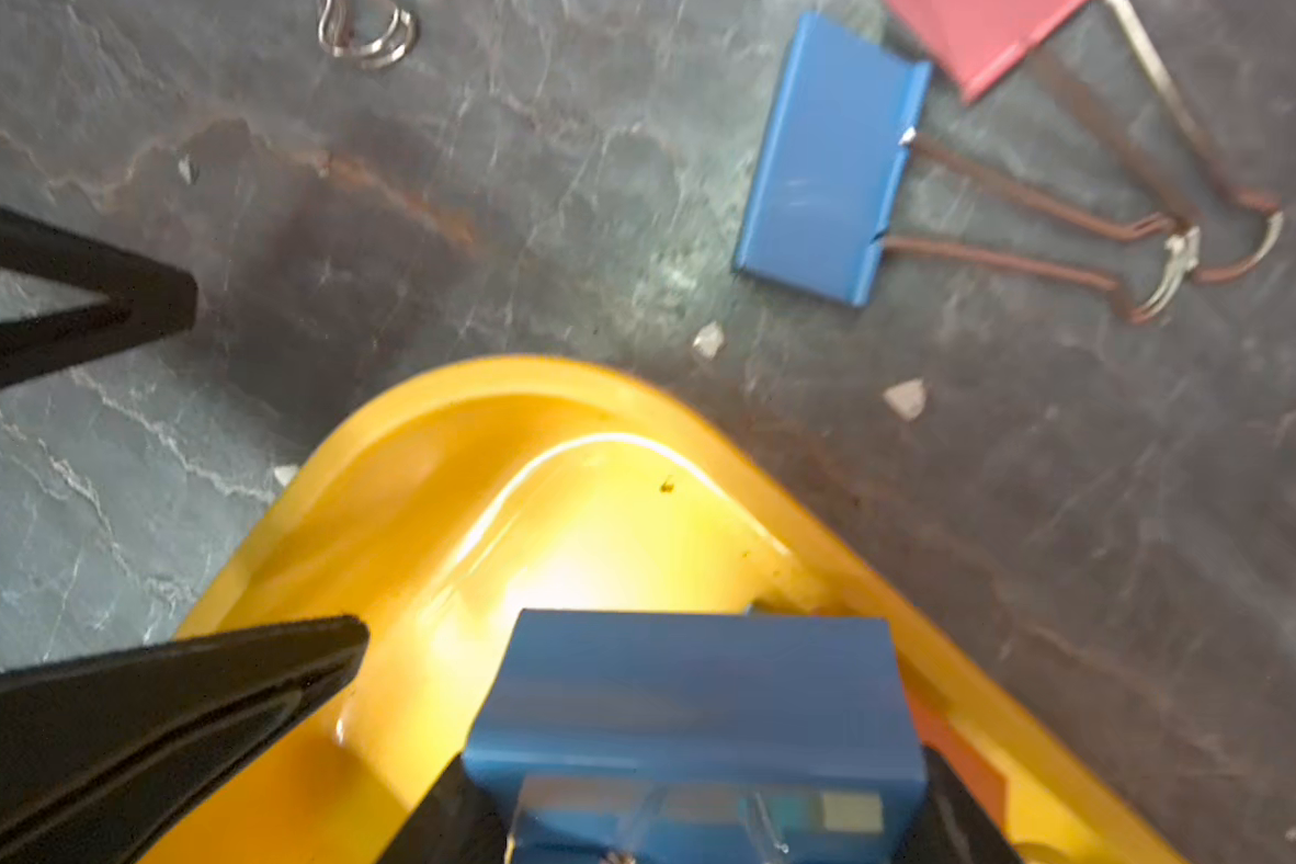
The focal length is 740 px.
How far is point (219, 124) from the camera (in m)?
0.194
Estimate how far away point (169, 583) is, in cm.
20.1
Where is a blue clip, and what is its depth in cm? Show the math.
Location: (852, 92)
Edge pixels: (763, 139), (901, 178)
Apparent size = sqrt((901 - 763)^2 + (178 - 139)^2) = 143 px
Real size ≈ 3.1 cm
Depth = focal length * real size / apparent size = 740 * 3.1 / 143 = 16.0 cm
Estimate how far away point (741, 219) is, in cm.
17.6
